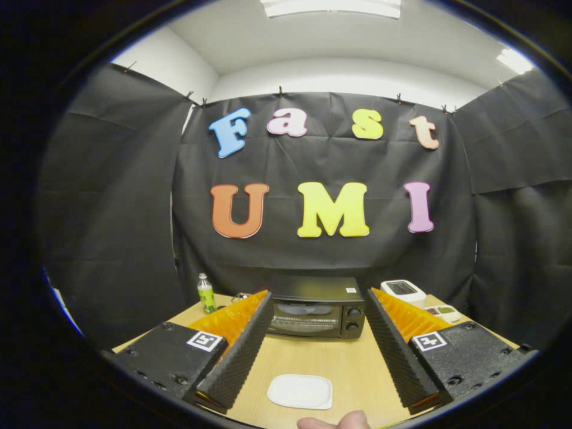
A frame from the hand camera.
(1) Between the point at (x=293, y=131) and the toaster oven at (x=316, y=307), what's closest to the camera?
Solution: Between the toaster oven at (x=316, y=307) and the point at (x=293, y=131), the nearer to the camera turns out to be the toaster oven at (x=316, y=307).
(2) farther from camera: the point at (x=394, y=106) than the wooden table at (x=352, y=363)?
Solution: yes
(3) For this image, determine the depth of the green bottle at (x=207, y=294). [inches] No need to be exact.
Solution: Looking through the camera, the green bottle at (x=207, y=294) is about 25 in away.
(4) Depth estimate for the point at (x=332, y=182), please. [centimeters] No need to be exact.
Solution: The point at (x=332, y=182) lies at roughly 98 cm from the camera.
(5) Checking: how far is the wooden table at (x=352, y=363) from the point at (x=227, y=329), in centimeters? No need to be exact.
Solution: Measured in 3D, the distance from the wooden table at (x=352, y=363) to the point at (x=227, y=329) is 51 cm.
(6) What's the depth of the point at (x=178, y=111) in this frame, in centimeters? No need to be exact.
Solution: The point at (x=178, y=111) sits 100 cm from the camera.
